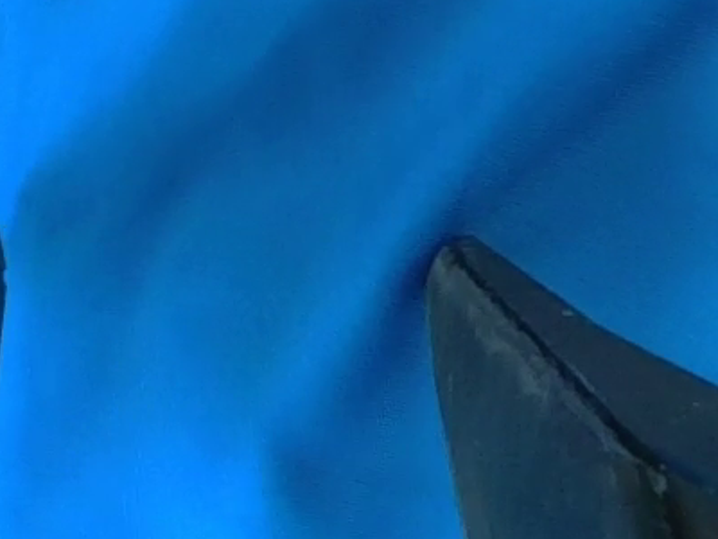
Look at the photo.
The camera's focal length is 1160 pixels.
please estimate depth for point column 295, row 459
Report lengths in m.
~0.172 m

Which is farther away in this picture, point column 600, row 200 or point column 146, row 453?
point column 146, row 453

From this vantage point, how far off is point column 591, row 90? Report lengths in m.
~0.143 m

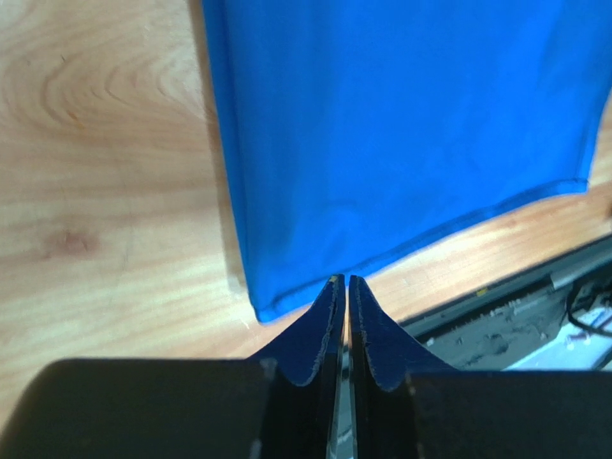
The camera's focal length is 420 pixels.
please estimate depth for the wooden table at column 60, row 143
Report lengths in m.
~0.129 m

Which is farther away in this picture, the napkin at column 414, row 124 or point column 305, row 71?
the napkin at column 414, row 124

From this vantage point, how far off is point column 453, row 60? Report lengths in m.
~0.177 m

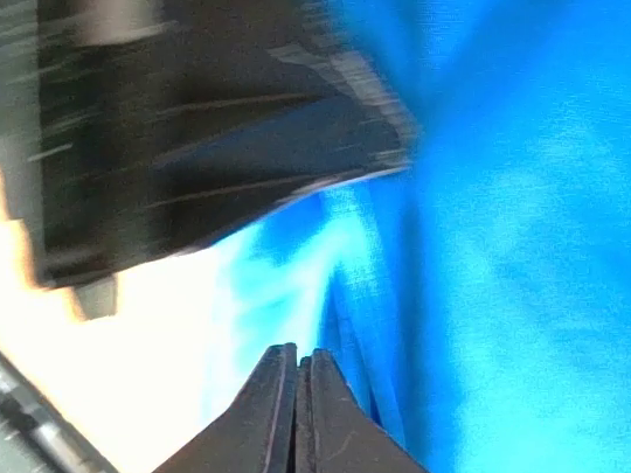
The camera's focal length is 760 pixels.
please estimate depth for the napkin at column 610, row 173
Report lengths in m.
~0.180 m

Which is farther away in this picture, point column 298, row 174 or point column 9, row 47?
point column 298, row 174

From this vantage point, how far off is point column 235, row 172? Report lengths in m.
~0.163 m

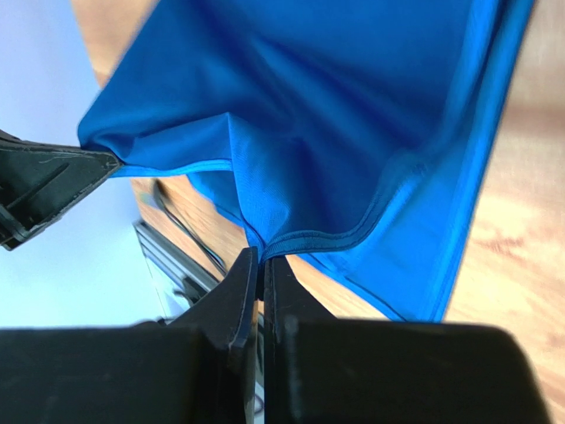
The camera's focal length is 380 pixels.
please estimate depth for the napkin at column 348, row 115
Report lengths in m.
~0.226 m

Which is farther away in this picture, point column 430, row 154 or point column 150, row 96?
point column 150, row 96

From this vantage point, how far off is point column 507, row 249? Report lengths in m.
~0.193 m

